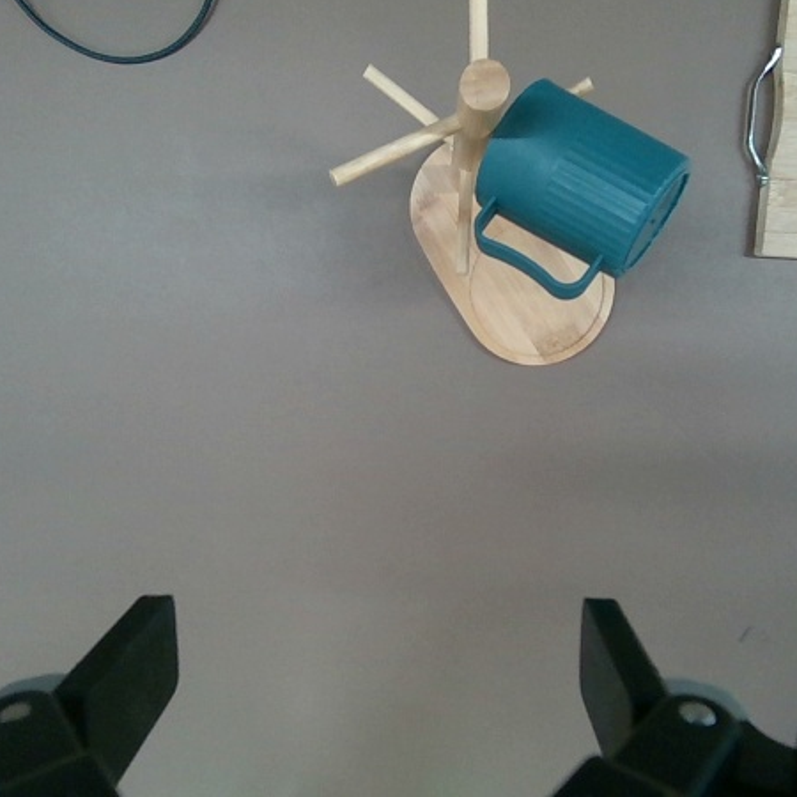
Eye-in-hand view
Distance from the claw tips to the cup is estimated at 11.1 inches.
